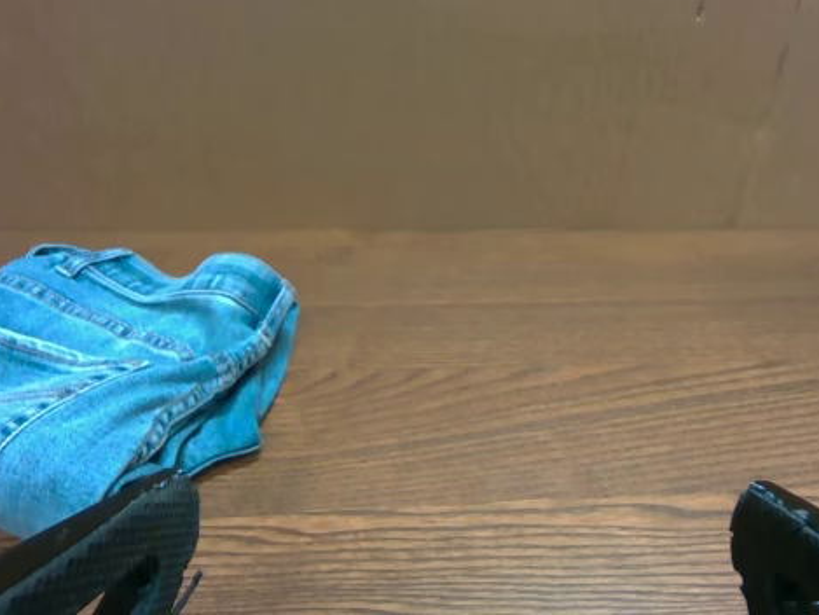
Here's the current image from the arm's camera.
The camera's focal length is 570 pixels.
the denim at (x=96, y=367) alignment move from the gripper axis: 19.8 centimetres left, then 9.0 centimetres down
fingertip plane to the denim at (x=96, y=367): 18.1 centimetres
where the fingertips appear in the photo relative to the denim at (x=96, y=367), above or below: below
